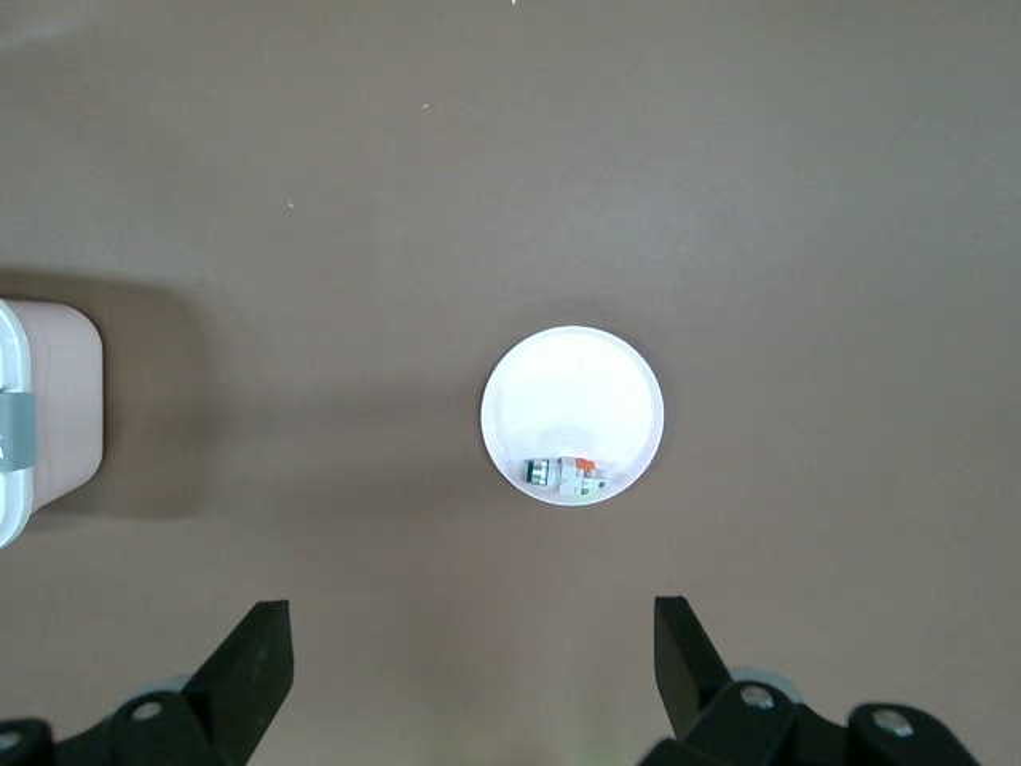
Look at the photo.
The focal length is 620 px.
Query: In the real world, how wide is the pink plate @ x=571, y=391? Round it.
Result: about 19 centimetres
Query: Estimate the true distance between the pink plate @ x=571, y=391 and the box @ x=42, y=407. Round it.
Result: about 48 centimetres
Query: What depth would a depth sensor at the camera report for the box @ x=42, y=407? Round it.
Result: about 53 centimetres
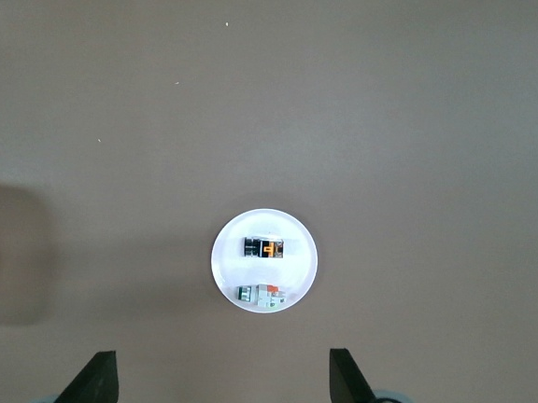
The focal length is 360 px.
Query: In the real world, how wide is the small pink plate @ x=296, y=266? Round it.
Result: about 19 centimetres
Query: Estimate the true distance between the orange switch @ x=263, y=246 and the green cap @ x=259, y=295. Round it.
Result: about 9 centimetres
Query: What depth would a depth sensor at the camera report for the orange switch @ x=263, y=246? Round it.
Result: about 62 centimetres
